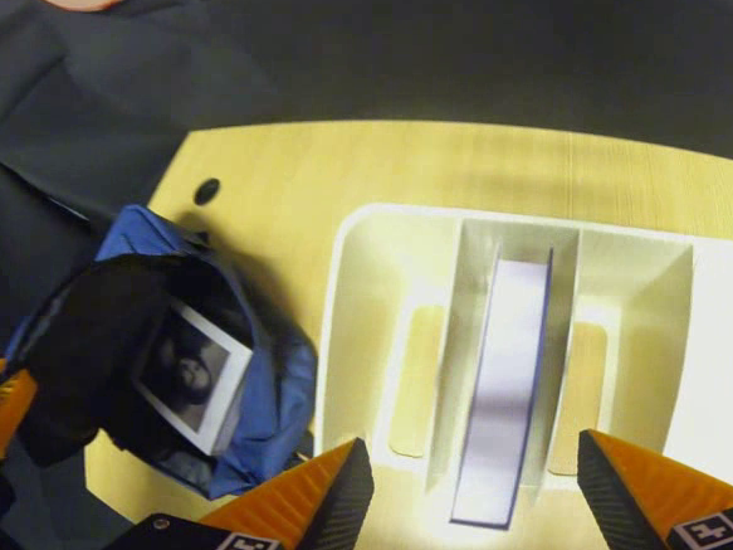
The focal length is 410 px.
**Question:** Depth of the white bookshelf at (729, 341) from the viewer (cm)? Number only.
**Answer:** 19.4

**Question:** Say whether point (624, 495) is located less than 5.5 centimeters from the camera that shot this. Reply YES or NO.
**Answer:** NO

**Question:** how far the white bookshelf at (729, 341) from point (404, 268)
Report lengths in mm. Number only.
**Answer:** 300

